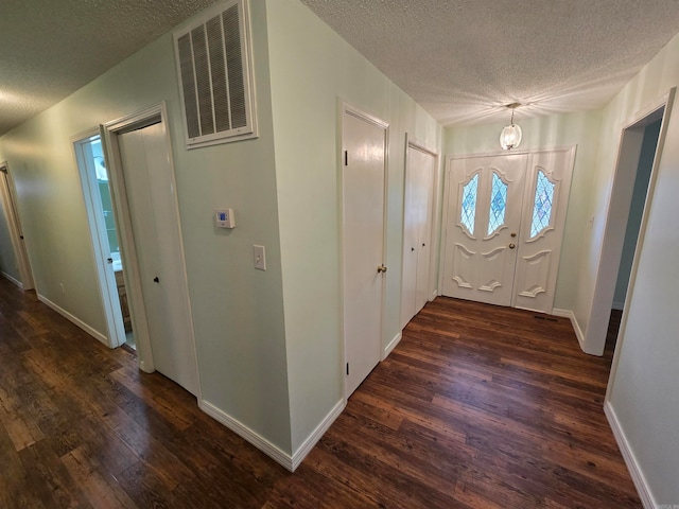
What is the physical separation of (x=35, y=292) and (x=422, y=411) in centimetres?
581

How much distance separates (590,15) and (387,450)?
100 inches

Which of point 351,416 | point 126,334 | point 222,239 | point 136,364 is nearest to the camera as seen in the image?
point 222,239

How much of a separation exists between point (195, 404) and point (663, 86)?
364cm

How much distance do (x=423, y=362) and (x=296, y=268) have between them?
5.76 feet

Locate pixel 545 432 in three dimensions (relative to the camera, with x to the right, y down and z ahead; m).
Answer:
(1.31, 1.13, 1.77)

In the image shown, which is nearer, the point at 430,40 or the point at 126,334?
the point at 430,40

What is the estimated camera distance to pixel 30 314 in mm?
3520

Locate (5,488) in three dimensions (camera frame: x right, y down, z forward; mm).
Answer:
(-1737, 1218, 1450)

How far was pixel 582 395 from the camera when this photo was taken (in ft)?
6.84

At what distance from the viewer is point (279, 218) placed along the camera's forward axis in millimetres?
1269

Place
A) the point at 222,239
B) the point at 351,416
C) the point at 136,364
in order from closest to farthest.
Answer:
the point at 222,239 → the point at 351,416 → the point at 136,364

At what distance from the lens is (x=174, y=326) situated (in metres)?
2.04

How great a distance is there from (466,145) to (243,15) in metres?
3.19

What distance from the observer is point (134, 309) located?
224cm

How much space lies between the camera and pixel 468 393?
2.13 m

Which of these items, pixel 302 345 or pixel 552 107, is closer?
pixel 302 345

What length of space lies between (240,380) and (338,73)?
74.0 inches

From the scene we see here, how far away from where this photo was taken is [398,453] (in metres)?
1.64

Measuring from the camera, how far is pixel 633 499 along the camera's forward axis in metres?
1.37

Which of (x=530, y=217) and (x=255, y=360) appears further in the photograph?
(x=530, y=217)

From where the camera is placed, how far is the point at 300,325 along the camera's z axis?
58.4 inches

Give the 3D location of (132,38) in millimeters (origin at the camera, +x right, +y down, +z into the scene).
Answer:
(-1114, -1160, 1497)
